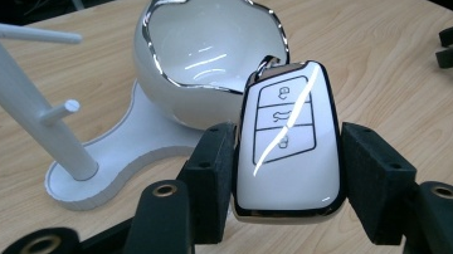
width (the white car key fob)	4.1 cm
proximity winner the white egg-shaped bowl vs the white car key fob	the white car key fob
